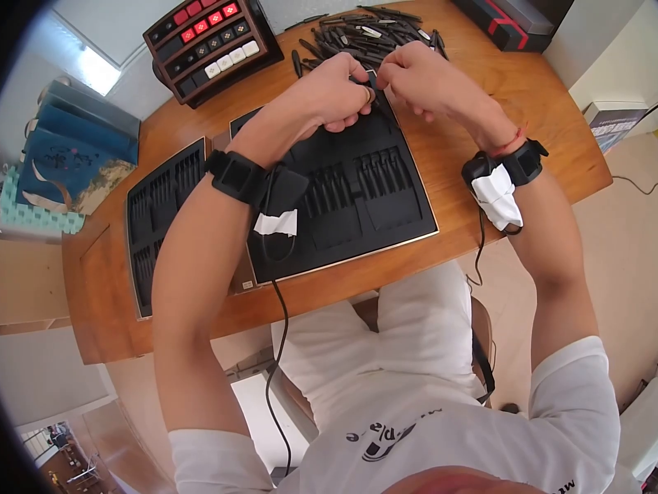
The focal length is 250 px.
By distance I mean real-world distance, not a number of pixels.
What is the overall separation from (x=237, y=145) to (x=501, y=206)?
253 millimetres

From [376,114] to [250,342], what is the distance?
4.350 ft

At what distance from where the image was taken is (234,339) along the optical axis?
130.2 centimetres

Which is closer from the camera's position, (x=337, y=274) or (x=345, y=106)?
(x=345, y=106)

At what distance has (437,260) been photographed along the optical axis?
0.913ft

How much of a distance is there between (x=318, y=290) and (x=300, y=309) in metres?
0.034

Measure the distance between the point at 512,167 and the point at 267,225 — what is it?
243 millimetres

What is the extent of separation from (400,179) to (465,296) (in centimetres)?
34.8

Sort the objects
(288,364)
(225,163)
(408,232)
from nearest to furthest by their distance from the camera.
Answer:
(225,163)
(408,232)
(288,364)

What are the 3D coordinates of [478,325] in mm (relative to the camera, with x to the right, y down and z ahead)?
(339, 184, 488)

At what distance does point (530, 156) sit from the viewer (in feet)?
0.570

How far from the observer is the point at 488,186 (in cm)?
19.5

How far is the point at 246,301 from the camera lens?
1.040 feet

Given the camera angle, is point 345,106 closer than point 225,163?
No

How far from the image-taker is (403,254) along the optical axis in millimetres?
282

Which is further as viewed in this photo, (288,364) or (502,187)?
(288,364)

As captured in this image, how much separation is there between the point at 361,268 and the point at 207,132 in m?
0.341

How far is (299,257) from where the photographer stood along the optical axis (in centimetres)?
29.2

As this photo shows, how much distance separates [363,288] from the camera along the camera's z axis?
29.2cm

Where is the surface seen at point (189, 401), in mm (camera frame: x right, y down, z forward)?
(-132, 138, 172)

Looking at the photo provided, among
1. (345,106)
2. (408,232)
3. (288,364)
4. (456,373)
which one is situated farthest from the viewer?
(288,364)

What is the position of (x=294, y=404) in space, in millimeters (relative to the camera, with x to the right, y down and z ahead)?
(-97, 395, 546)

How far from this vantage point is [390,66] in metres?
0.217
